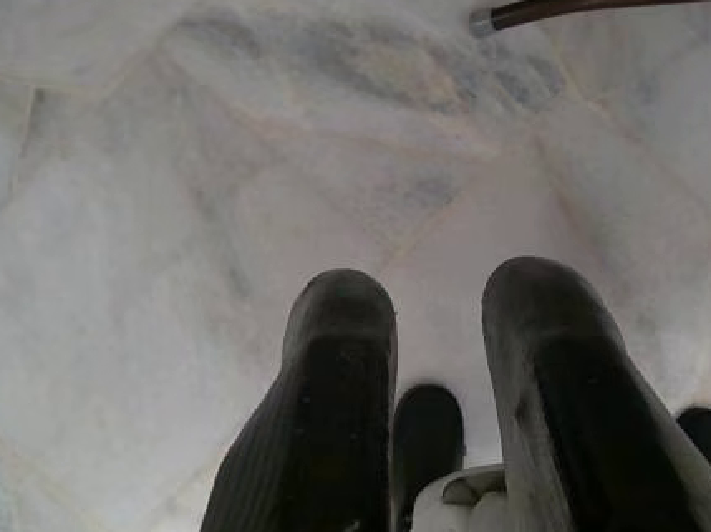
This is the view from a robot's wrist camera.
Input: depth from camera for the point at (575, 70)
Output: 25.8in
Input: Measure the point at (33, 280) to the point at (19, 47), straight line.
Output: 8.9in
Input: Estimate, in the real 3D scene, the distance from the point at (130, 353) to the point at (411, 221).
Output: 11.6in
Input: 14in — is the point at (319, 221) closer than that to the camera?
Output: no
